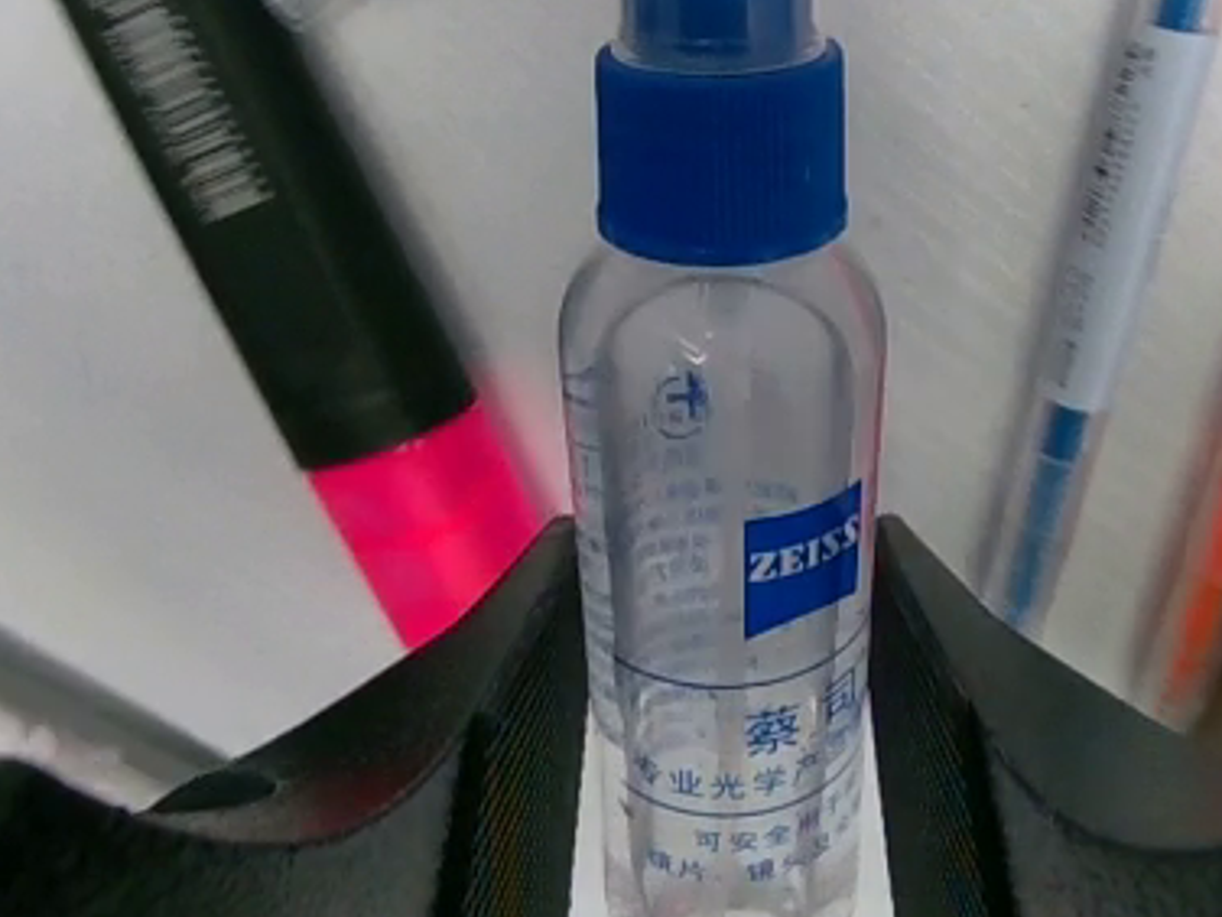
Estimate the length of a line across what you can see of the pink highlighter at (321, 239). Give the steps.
True size ≈ 2.4 cm
Edges: (208, 298), (384, 207)
Size in pixels = √((384 − 208)² + (298 − 207)²) = 198 px
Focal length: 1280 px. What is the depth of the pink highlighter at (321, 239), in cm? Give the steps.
Depth = focal length × true size ÷ size in pixels = 1280 × 2.4 ÷ 198 = 15.5 cm
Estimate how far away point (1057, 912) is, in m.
0.06
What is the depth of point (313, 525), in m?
0.18
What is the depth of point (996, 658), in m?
0.10
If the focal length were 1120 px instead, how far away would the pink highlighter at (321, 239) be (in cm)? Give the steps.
Depth = focal length × true size ÷ size in pixels = 1120 × 2.4 ÷ 198 = 13.6 cm
